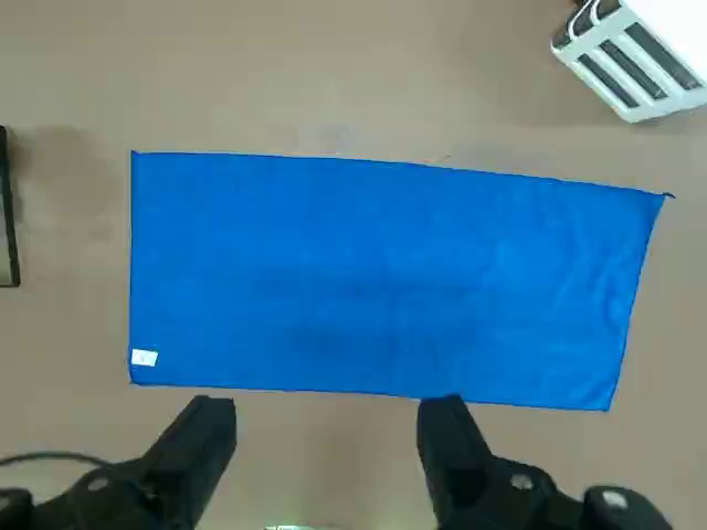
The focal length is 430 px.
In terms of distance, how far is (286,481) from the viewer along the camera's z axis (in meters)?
0.677

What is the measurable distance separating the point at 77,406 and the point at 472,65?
770 millimetres

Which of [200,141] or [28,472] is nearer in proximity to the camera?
[200,141]

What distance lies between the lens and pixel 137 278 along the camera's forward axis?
0.616 meters

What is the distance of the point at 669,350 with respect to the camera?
0.647 m

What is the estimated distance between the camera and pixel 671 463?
0.679m

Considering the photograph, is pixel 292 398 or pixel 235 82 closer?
pixel 235 82

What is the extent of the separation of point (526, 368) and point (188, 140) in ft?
1.946

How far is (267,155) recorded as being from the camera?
594 millimetres

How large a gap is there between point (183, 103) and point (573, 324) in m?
0.642

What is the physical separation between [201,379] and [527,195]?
1.798ft

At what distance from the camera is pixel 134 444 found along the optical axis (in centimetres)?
66.6

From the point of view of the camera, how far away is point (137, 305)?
62.3 cm

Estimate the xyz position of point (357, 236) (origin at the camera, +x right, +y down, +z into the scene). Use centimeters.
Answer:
(0.1, -4.6, 60.8)

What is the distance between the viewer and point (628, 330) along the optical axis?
0.640 m

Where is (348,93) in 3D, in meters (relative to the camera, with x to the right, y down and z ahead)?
(-0.011, -0.241, 0.581)

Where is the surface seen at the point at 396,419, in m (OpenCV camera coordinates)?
(0.061, 0.232, 0.660)

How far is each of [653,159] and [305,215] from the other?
0.499 meters

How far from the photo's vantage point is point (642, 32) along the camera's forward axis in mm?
443

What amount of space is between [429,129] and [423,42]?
114 mm

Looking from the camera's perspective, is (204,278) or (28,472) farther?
(28,472)
